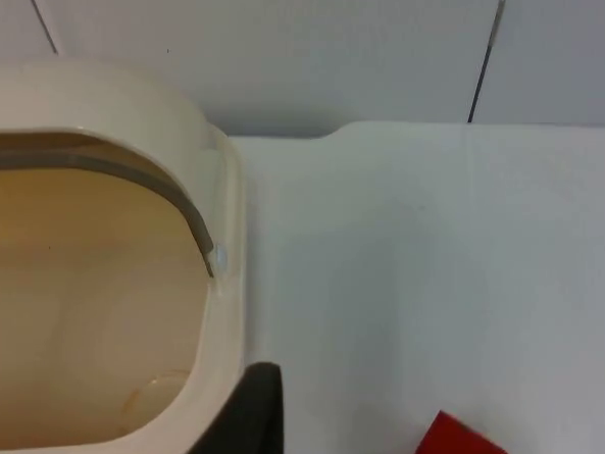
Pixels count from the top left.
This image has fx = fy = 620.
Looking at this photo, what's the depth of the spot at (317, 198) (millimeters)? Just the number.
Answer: 582
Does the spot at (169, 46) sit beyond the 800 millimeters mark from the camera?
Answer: no
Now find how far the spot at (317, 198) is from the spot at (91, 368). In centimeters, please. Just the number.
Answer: 24.5
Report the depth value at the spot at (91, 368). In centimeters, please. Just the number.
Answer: 48.8
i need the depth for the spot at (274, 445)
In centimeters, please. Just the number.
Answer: 9.4
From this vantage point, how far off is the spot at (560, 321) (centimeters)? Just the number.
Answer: 49.8
